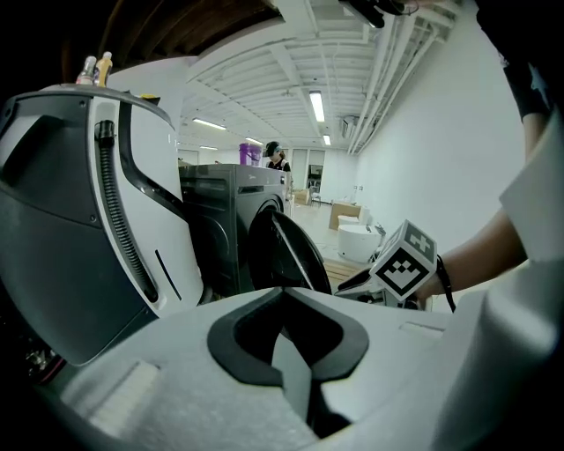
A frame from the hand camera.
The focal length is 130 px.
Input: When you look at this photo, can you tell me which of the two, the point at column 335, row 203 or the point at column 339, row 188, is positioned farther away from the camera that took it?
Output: the point at column 339, row 188
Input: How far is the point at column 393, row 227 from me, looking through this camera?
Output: about 1.43 meters
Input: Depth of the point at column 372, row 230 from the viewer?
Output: about 1.79 meters
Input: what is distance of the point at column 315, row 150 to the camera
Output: about 4.98 meters
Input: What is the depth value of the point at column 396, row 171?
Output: about 1.51 meters
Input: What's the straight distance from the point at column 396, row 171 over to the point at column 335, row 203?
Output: about 1.53 meters
